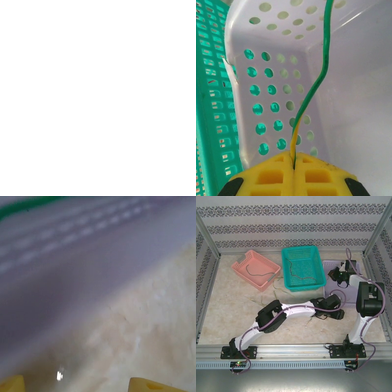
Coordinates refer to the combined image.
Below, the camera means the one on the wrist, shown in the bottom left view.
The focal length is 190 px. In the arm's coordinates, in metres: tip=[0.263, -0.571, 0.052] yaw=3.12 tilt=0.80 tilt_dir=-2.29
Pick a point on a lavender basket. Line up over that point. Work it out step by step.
Lavender basket: at (69, 279)
Spot straight below the gripper: (50, 376)
Error right in the image ≈ 0.011 m
Error up in the image ≈ 0.061 m
Image right, in the arm's axes = (cos(yaw), sin(yaw)) = (cos(3.12), sin(3.12)) = (-1.000, 0.022)
Image up, in the arm's axes = (-sin(yaw), cos(yaw)) = (-0.022, -1.000)
Move = error right * image right + error up * image up = 0.011 * (-1.000, 0.022) + 0.061 * (-0.022, -1.000) = (-0.012, -0.061) m
New position = tip + move = (0.263, -0.571) + (-0.012, -0.061) = (0.251, -0.632) m
Length of the move = sqrt((-0.012)^2 + (-0.061)^2) = 0.062 m
Already lined up (within 0.02 m)? 0.062 >= 0.02, so no
